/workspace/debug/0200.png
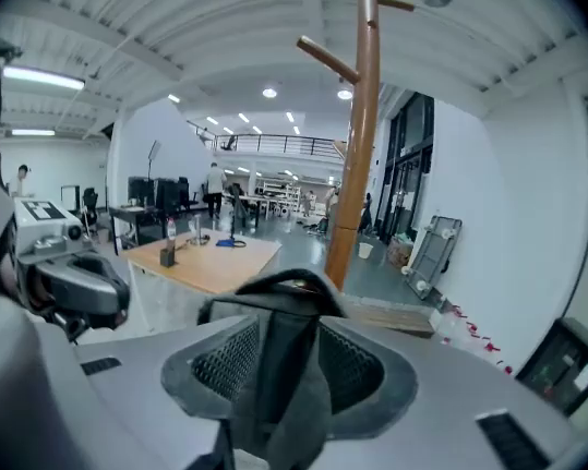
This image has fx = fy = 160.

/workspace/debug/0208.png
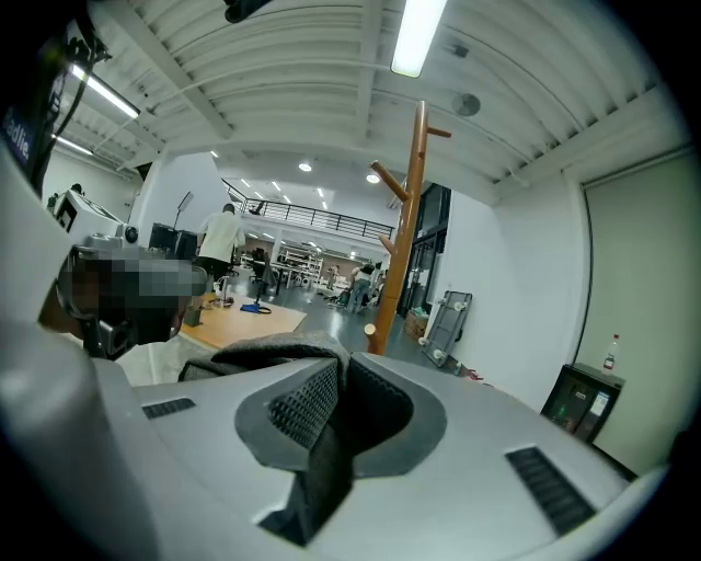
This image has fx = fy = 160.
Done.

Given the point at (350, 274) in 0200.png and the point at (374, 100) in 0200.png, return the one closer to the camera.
The point at (374, 100) in 0200.png
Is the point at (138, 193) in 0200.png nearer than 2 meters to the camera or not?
No
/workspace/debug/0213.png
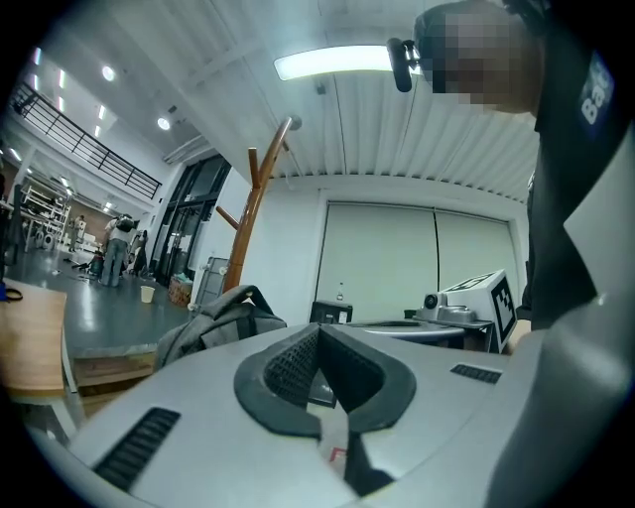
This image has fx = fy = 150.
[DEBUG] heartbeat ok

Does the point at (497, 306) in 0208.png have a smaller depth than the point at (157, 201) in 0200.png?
Yes
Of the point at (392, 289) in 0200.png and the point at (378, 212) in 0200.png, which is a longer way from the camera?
The point at (378, 212) in 0200.png
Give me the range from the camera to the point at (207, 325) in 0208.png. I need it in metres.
0.81 meters
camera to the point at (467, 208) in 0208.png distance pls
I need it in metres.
2.34 meters
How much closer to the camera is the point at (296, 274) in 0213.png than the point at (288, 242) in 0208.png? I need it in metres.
3.60 meters
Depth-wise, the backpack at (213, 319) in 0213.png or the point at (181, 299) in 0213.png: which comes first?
The backpack at (213, 319) in 0213.png
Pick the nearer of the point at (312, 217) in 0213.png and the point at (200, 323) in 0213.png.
The point at (200, 323) in 0213.png
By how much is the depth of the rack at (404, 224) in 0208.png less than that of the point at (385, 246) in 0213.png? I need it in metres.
1.74 meters
